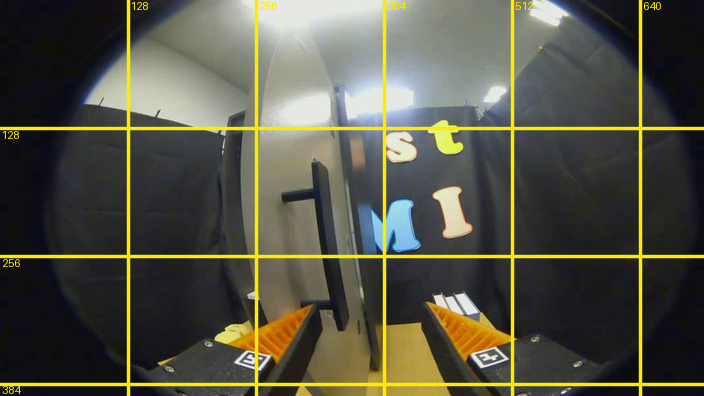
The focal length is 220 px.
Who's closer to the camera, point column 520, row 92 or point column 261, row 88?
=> point column 261, row 88
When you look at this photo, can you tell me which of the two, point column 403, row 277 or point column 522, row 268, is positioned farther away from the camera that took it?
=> point column 403, row 277
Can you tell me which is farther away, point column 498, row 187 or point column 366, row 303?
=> point column 498, row 187
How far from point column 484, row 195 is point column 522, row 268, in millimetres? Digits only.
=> 507
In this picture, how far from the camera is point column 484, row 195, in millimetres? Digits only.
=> 1033
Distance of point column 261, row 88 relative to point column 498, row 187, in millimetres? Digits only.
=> 1180
